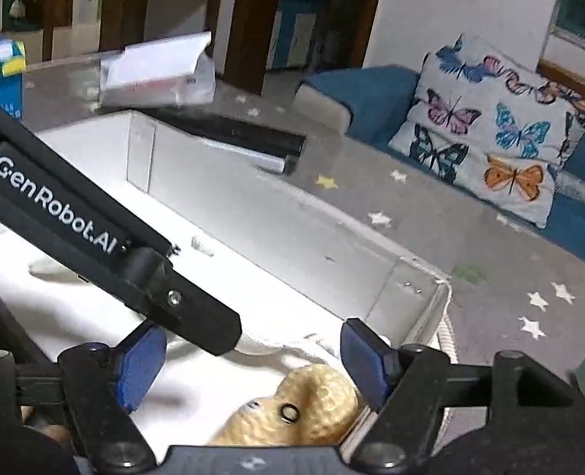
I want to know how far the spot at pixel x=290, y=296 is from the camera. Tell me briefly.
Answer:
That's 30.4 cm.
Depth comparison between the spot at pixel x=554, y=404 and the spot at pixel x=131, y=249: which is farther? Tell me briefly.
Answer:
The more distant is the spot at pixel x=131, y=249.
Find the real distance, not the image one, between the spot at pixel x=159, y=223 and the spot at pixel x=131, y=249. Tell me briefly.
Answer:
Best guess: 24.5 cm.
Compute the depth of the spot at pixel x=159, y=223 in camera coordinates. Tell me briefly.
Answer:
Roughly 33.7 cm from the viewpoint.
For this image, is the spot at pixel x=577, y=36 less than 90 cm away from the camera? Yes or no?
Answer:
No.
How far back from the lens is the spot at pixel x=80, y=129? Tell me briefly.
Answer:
About 30.4 cm.
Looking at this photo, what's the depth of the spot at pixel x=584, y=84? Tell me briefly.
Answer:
167.6 cm from the camera.
